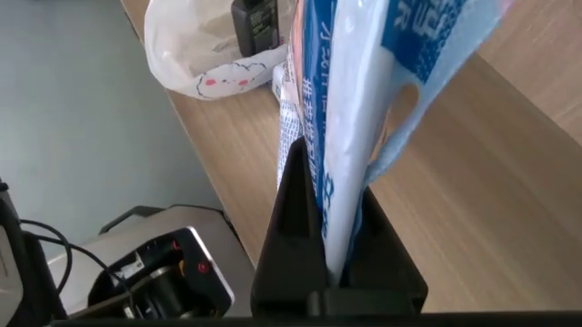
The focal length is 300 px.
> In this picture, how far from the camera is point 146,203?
1179 mm
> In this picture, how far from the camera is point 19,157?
1278 mm
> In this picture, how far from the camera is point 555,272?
368 mm
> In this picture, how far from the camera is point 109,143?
1297 mm
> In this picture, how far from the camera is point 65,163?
1261 mm
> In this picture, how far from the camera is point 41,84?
1447 mm
